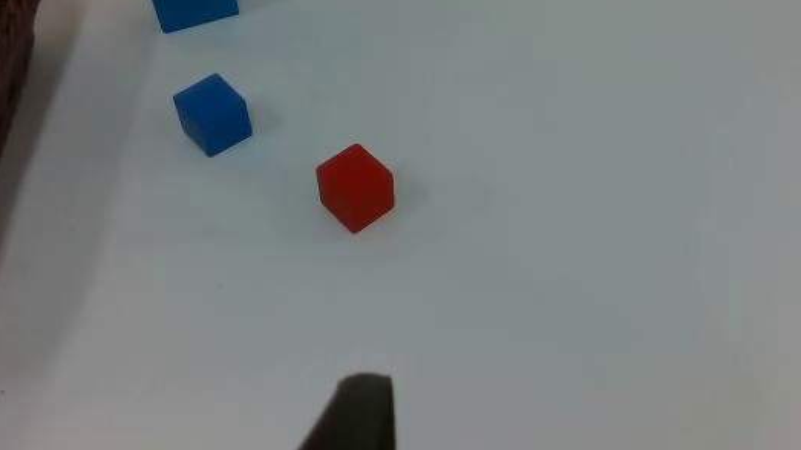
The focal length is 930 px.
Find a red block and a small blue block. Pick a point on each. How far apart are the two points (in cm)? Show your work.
Red block: at (354, 179), depth ≈ 47.6 cm
Small blue block: at (212, 110), depth ≈ 51.2 cm
Offset across the image ≈ 8.9 cm
Depth offset = 51.2 − 47.6 = 3.6 cm
Total distance = √(offset across the image² + depth offset²) = √(8.9² + 3.6²) = 9.6 cm
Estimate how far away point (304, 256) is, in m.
0.479
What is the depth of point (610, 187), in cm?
50.2
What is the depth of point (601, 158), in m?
0.515
